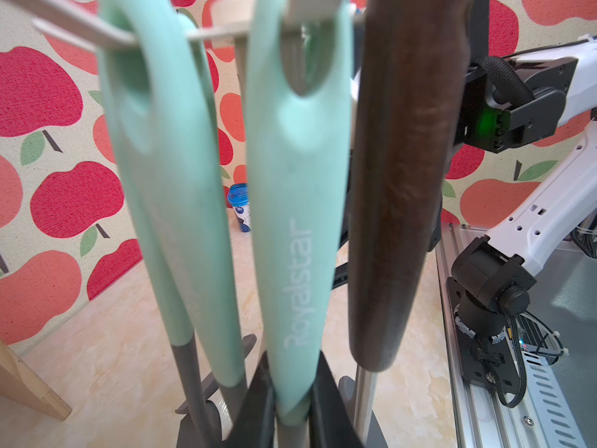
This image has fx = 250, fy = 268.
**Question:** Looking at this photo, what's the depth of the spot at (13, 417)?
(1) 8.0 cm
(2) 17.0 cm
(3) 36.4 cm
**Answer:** 3

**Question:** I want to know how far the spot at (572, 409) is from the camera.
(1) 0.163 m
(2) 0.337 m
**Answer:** 2

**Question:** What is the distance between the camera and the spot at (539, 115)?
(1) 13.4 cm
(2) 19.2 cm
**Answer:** 2

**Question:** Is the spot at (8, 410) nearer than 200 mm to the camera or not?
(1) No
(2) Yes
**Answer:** 1

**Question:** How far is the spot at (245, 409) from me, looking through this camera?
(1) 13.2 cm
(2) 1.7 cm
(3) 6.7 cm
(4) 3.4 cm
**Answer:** 3

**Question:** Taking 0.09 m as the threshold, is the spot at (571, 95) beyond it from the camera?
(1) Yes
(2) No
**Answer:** 1

